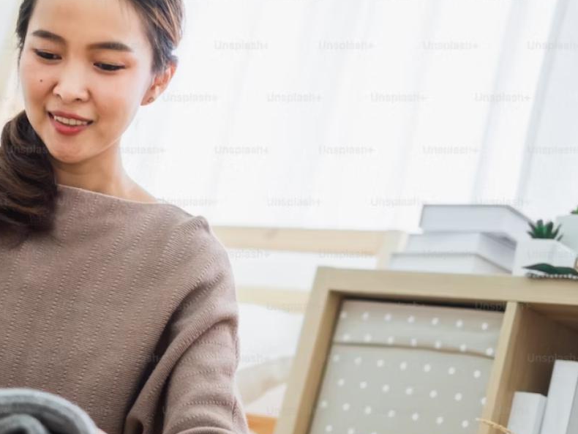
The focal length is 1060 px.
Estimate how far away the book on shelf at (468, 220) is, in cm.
147.9
